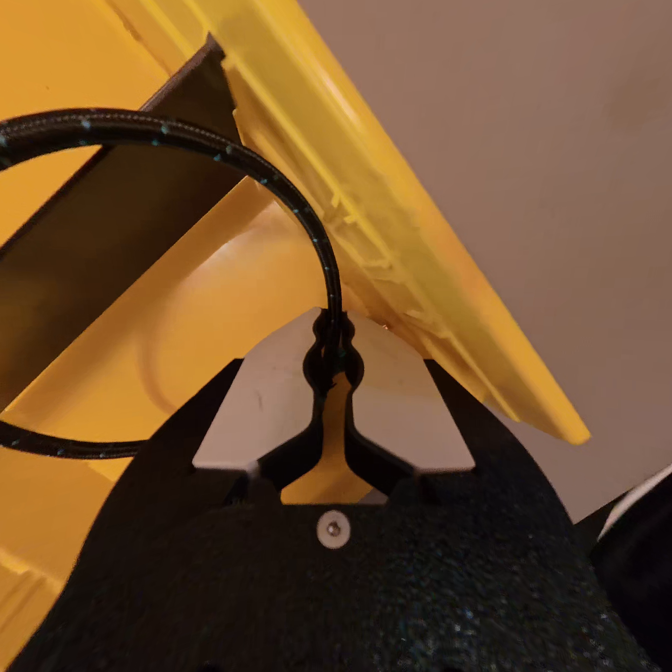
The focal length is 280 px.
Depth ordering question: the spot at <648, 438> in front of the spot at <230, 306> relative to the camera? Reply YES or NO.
NO.
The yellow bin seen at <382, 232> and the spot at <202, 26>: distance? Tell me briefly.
Straight line: 65 mm.
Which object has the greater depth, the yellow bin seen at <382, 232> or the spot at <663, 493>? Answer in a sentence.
The spot at <663, 493> is deeper.
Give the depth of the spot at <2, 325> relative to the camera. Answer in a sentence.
Its depth is about 94 mm.
